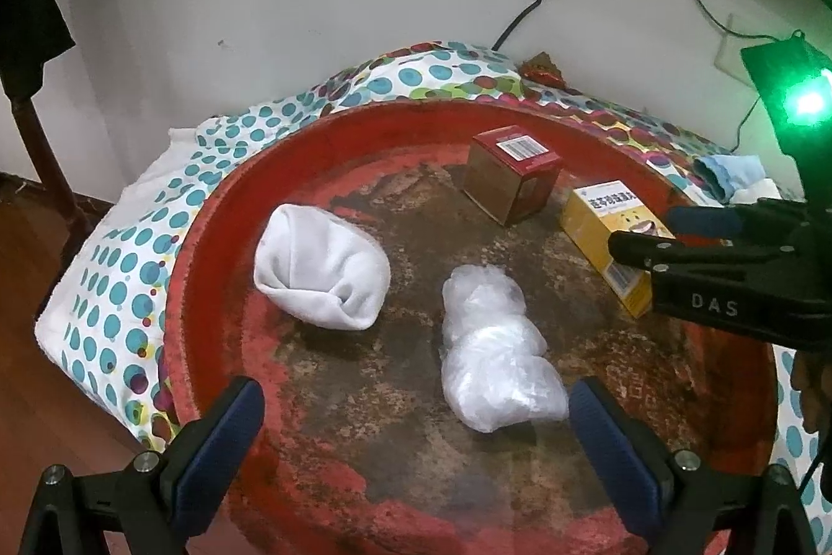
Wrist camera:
estimated width of the rolled white sock	57 mm.
estimated 3D distance, the crumpled plastic bag @ (496, 354) to the rolled white sock @ (323, 273)	75 mm.
the rolled white sock camera depth	152 mm.
